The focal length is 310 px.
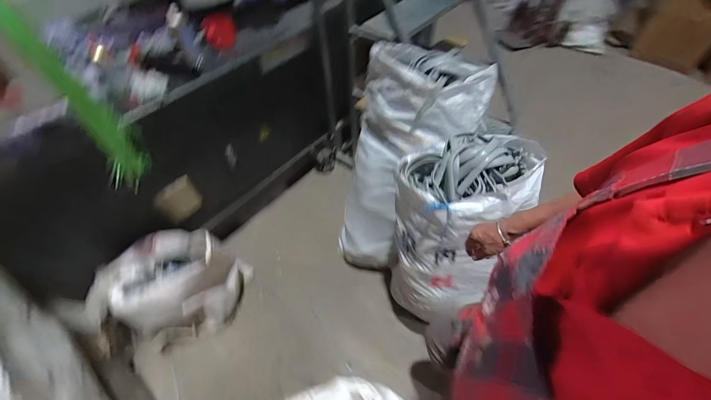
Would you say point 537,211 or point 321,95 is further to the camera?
point 321,95

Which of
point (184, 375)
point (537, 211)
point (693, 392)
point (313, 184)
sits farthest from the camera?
point (313, 184)

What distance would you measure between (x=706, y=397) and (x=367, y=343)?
4.198 ft

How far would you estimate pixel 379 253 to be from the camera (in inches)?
51.60

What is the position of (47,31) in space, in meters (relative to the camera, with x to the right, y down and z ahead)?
(-1.461, -0.798, 1.453)

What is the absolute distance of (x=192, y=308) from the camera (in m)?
1.11

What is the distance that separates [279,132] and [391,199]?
0.81 meters

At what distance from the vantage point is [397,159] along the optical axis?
1071 mm

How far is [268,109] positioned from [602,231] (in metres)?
1.49

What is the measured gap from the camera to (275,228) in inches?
63.16

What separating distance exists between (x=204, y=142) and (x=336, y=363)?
1076 millimetres

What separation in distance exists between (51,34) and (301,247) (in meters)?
1.54

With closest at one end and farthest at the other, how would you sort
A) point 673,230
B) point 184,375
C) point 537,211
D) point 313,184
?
1. point 673,230
2. point 537,211
3. point 184,375
4. point 313,184

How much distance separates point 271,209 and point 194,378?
817 millimetres

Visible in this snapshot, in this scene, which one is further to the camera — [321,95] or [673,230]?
[321,95]

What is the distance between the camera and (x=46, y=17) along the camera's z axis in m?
1.47

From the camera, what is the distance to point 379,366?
3.991 ft

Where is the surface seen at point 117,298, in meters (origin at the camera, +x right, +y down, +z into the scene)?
(-0.840, 0.349, 1.081)

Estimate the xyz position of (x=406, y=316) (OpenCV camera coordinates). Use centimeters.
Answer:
(21.2, 48.8, 128.4)

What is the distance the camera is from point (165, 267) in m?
1.20

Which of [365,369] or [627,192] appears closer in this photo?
[627,192]

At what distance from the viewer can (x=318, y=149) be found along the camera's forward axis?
176.4 centimetres

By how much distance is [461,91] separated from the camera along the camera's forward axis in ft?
3.04
